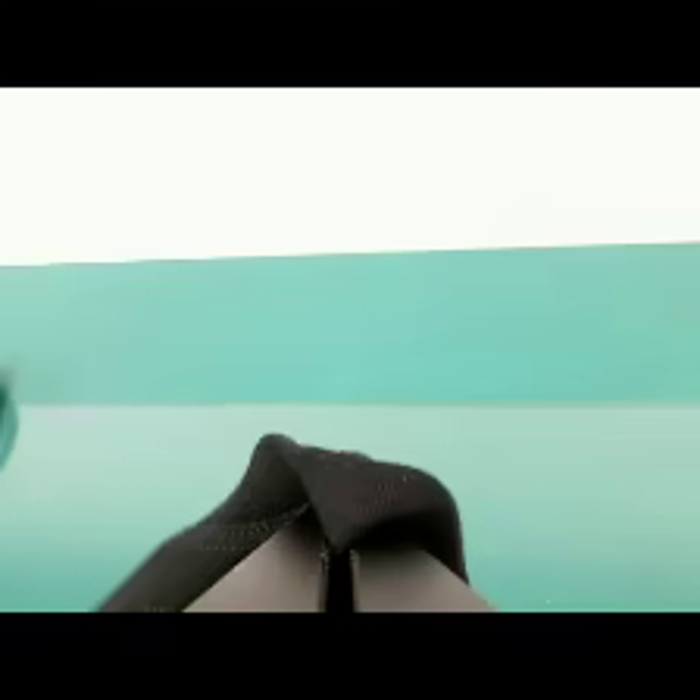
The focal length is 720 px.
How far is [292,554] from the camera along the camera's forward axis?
125 mm

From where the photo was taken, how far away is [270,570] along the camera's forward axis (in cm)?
11.8

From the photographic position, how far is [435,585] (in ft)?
0.36

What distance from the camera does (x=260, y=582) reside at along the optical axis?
4.44 inches
